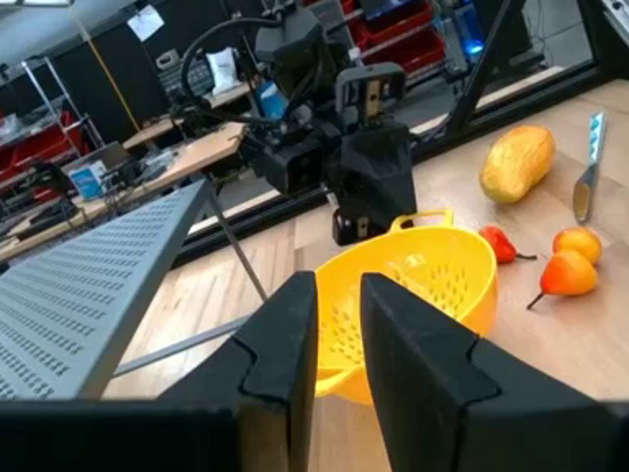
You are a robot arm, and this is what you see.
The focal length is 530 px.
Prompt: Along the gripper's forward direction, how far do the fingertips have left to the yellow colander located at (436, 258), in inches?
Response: 10.1 in

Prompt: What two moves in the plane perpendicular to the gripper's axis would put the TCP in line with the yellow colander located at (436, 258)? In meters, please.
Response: 0.094 m to the right, then 0.112 m down

